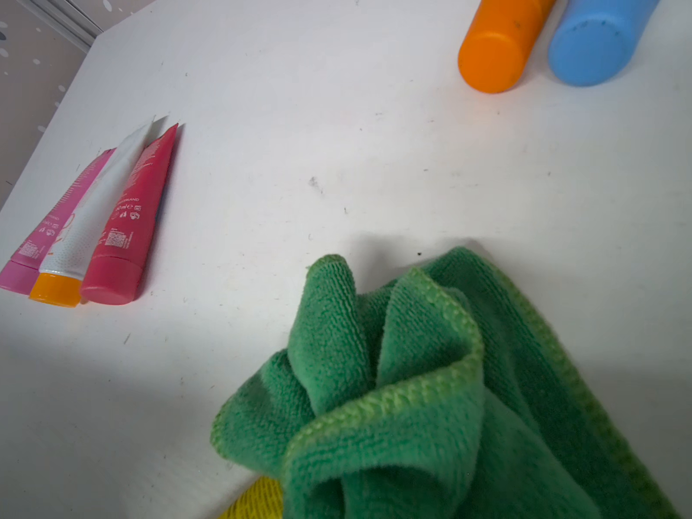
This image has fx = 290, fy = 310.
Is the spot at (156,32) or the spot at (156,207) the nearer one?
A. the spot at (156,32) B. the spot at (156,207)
B
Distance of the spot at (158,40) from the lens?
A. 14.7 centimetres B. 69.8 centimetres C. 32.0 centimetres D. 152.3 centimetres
C
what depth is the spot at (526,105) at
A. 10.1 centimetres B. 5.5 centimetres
A
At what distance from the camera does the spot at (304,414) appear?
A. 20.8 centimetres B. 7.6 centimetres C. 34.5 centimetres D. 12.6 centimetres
B
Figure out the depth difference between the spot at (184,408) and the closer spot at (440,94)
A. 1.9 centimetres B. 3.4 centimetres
B
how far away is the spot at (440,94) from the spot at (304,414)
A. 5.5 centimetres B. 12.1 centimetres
B
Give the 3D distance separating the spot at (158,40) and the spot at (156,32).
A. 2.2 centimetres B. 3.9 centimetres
A
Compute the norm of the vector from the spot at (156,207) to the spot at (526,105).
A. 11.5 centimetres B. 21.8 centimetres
B
